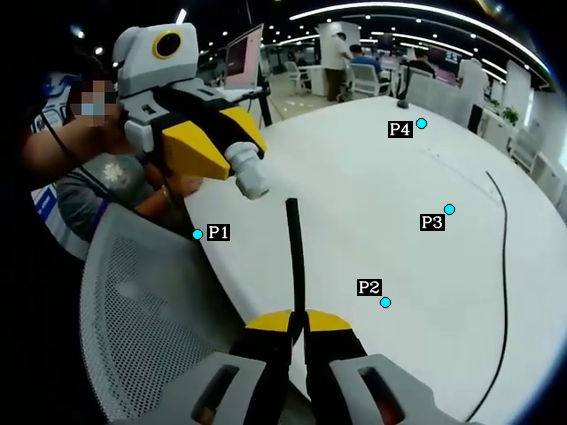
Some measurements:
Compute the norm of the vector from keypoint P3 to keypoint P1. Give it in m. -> 0.487
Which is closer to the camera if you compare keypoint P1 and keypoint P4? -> keypoint P1
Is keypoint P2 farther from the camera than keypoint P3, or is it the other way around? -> keypoint P3
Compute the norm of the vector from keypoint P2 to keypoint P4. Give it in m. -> 0.751
